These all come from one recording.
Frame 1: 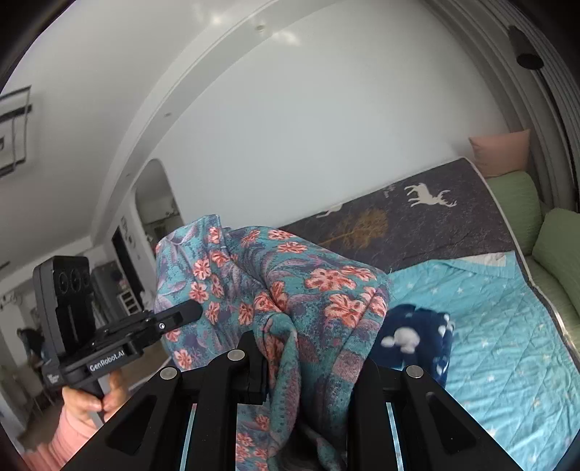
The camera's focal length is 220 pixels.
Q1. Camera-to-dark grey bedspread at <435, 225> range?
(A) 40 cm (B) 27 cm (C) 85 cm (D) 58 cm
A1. (C) 85 cm

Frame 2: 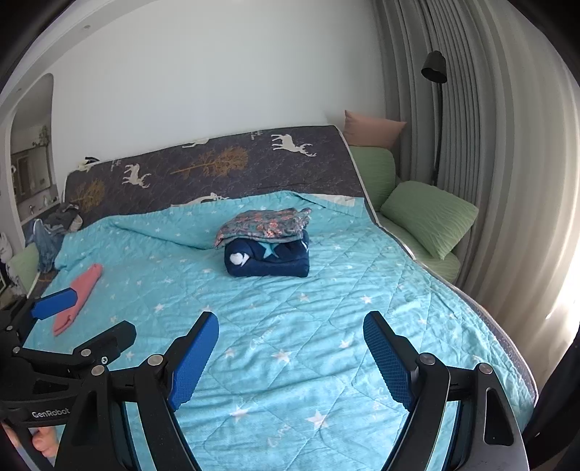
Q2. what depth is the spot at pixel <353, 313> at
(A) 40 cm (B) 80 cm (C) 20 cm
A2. (A) 40 cm

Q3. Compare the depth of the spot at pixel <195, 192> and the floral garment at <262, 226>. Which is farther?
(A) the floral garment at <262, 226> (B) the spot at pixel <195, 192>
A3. (B) the spot at pixel <195, 192>

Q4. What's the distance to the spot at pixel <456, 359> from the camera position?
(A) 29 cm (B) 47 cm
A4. (A) 29 cm

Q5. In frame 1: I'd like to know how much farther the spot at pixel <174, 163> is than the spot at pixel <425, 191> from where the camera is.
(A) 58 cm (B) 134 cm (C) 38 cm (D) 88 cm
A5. (D) 88 cm

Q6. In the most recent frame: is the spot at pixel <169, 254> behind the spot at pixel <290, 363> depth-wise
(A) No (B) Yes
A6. (B) Yes

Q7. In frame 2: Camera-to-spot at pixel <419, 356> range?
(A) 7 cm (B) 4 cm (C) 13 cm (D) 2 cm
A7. (A) 7 cm

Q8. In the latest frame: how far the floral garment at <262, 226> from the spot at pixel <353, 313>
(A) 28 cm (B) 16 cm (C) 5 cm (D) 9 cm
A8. (A) 28 cm

